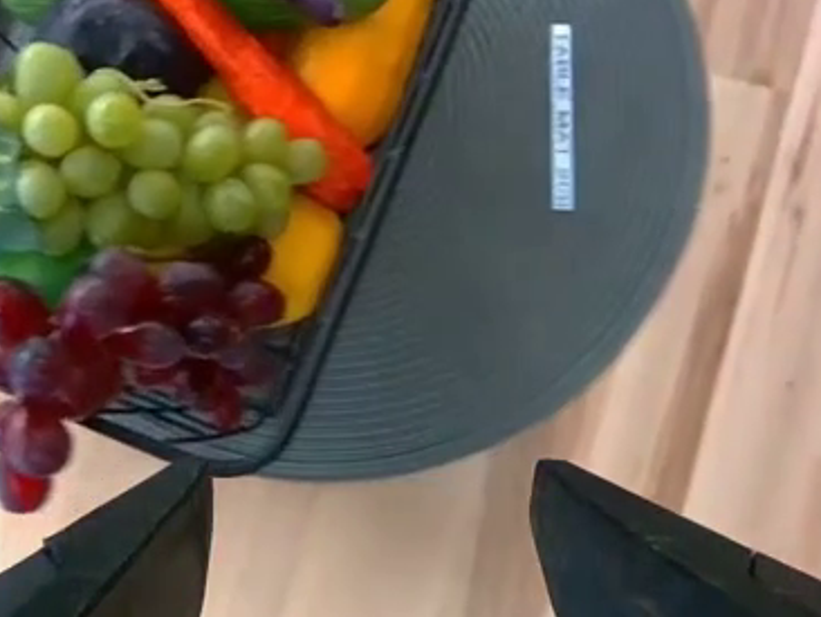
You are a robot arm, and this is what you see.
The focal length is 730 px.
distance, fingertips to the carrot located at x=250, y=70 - 23cm
